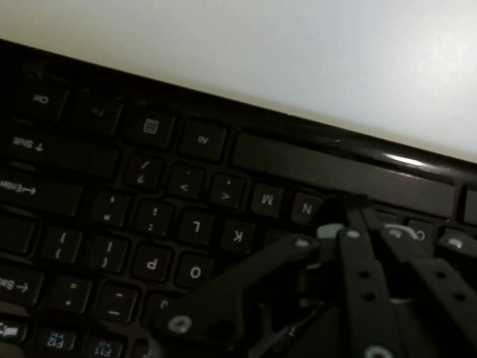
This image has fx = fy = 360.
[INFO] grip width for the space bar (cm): 1.5
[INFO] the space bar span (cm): 10.9
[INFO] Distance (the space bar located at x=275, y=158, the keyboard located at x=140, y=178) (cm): 6.1
